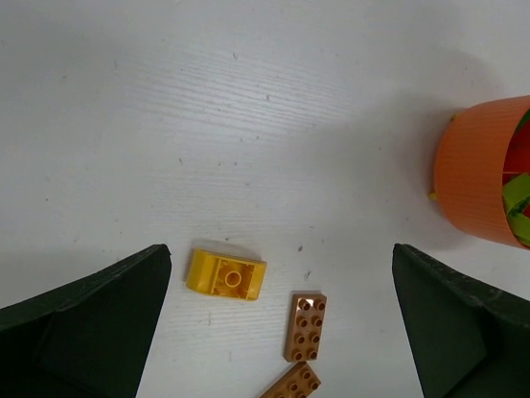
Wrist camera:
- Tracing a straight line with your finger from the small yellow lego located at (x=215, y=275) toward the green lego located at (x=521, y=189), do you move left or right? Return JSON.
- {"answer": "right"}
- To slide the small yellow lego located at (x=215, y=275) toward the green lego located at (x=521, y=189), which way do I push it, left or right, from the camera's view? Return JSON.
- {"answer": "right"}
